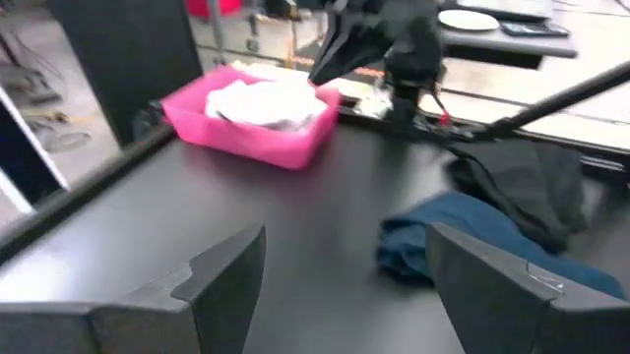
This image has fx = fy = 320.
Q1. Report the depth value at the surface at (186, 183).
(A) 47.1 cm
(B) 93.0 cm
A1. (A)

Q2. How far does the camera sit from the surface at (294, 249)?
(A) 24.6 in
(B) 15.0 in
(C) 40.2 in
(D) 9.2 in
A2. (B)

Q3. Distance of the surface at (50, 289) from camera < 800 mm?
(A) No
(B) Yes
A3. (B)

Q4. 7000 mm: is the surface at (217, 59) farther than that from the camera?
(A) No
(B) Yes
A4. (A)

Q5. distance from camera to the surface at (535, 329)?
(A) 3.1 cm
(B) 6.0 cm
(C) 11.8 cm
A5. (B)

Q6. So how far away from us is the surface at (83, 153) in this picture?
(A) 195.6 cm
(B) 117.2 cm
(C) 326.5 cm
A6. (A)

